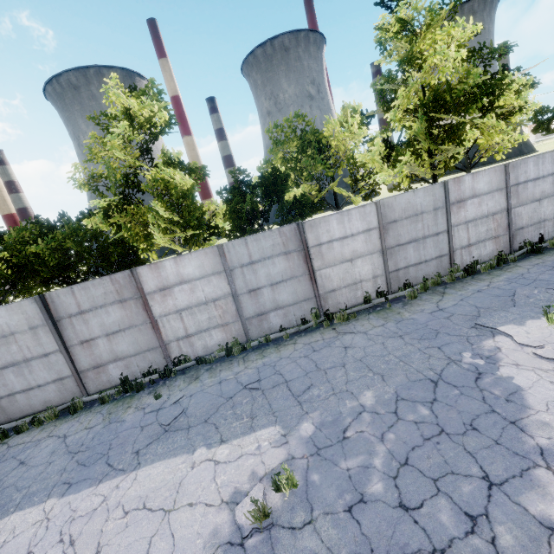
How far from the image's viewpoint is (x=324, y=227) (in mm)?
9758

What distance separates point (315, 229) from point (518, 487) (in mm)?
7714

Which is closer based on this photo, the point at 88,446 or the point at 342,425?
the point at 342,425

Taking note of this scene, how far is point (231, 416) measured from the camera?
21.8ft

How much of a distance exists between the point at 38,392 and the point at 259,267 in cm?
838

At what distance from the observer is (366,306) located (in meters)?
10.3

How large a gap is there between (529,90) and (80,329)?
2645cm

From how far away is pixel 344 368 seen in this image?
7.30m

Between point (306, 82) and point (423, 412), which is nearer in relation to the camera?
point (423, 412)

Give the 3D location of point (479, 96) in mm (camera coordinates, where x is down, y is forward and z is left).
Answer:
(-6337, 9727, -7128)

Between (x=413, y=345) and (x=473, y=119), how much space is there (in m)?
9.25

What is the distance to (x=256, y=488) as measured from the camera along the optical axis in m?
4.70

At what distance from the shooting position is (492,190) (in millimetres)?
11047

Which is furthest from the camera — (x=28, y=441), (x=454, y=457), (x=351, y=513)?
(x=28, y=441)

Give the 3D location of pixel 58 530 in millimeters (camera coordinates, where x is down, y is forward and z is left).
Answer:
(4542, 4969, 3921)

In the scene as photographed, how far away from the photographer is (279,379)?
24.8ft

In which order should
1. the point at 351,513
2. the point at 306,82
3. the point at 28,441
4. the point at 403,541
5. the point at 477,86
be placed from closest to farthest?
the point at 403,541
the point at 351,513
the point at 28,441
the point at 477,86
the point at 306,82

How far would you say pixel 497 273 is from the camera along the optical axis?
1039cm

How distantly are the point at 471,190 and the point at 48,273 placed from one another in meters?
16.4

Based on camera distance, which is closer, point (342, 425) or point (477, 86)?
point (342, 425)

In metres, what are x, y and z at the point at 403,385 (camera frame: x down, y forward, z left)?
(2.41, 6.14, -2.81)

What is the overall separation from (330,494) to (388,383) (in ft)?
9.26

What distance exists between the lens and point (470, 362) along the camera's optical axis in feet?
20.7
